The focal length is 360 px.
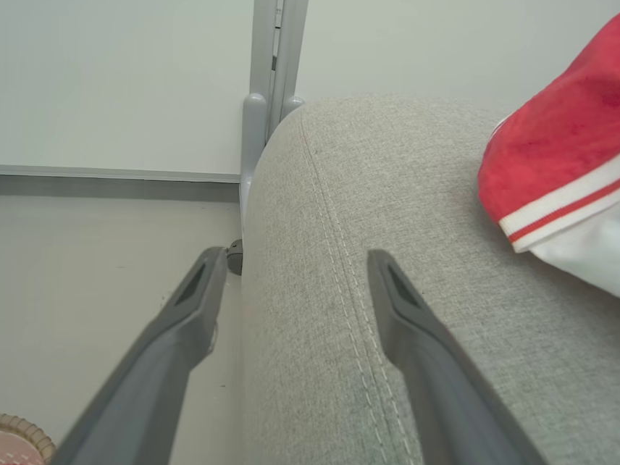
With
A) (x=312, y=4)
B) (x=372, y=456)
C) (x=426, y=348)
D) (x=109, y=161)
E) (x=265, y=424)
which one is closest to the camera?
(x=426, y=348)

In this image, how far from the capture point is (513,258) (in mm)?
167

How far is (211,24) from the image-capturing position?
508 millimetres

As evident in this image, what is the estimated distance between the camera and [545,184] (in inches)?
6.14

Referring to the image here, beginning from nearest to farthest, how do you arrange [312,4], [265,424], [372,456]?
[372,456] → [265,424] → [312,4]

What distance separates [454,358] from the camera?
0.247 ft

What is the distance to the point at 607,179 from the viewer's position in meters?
0.142

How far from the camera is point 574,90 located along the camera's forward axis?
6.18 inches

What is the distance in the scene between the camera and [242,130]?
24.16 inches

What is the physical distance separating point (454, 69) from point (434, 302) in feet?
1.919

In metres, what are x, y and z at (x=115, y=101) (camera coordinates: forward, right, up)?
(0.549, -0.316, 0.213)

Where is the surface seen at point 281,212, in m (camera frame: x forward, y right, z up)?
(0.253, -0.021, 0.014)

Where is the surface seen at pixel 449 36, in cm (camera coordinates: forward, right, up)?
(57.9, 22.2, 31.3)

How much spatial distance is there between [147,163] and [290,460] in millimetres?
602

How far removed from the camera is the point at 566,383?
0.126 metres

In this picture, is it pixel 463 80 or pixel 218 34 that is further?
pixel 463 80

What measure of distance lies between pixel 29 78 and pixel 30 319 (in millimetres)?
364

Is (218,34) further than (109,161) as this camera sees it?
No

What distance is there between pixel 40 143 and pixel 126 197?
0.565 ft

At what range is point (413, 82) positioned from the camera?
619mm

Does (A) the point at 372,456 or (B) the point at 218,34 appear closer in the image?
(A) the point at 372,456

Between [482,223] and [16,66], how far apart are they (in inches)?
25.81

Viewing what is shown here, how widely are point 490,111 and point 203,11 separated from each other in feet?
1.376
